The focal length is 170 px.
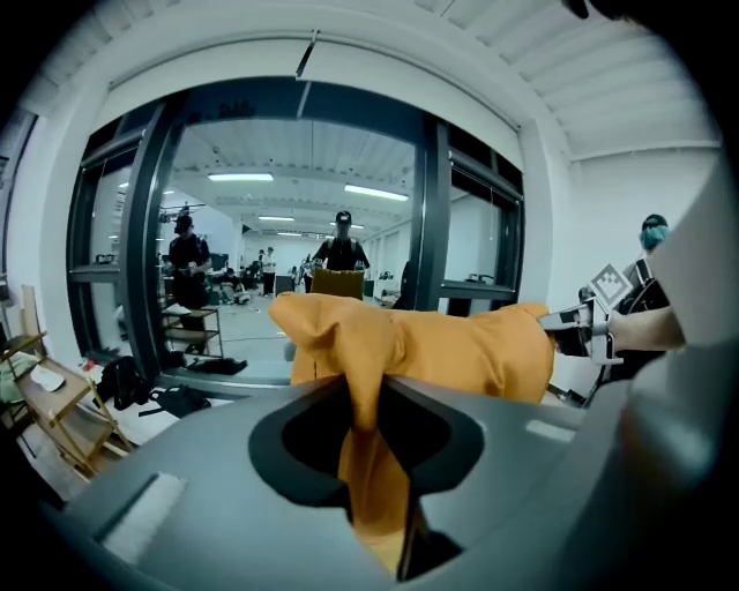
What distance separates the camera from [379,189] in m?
2.847

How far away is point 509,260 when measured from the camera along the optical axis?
3.941 feet

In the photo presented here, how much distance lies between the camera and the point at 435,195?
834 mm

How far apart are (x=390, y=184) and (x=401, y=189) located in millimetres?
307

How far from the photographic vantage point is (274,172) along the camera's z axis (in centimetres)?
258.7

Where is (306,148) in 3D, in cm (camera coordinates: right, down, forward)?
(-90.2, -223.7, 212.4)

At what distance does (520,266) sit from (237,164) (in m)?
4.312

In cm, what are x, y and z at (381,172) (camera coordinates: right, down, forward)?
(28.6, -221.4, 277.3)

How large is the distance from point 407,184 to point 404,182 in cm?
6.4

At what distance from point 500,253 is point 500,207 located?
1.316 feet

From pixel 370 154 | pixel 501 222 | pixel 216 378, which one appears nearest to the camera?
pixel 216 378

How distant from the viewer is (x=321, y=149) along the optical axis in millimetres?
2175

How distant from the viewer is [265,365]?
1.094 metres

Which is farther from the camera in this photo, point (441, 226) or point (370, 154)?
point (370, 154)

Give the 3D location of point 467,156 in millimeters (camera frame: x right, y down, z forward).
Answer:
(639, -876, 839)

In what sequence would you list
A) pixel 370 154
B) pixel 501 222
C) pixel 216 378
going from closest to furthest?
pixel 216 378, pixel 501 222, pixel 370 154

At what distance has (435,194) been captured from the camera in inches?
32.65

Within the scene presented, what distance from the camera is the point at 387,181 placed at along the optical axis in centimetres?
307.1

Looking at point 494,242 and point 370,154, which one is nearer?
point 494,242

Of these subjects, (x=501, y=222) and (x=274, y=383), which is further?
(x=501, y=222)

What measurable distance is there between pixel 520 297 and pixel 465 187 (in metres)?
0.967

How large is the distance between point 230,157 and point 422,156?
3.223 m

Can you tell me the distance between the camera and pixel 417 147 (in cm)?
96.3
